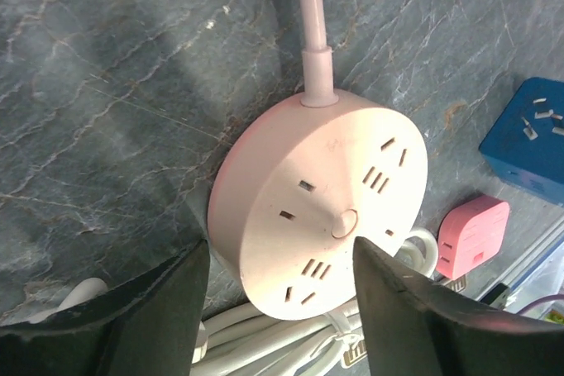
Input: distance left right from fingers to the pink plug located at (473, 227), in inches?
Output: Right by 6 in.
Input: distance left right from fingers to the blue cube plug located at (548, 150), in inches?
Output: Right by 6 in.
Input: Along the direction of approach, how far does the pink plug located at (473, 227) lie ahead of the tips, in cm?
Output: Approximately 7 cm.
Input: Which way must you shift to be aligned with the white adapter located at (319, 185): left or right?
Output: Right.
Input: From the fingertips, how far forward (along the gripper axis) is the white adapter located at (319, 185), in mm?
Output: Approximately 7 mm.
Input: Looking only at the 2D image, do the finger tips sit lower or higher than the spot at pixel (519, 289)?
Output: Higher.
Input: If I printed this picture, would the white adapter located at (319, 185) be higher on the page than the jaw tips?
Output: Yes.
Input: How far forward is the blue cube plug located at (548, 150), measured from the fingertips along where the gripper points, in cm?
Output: Approximately 8 cm.
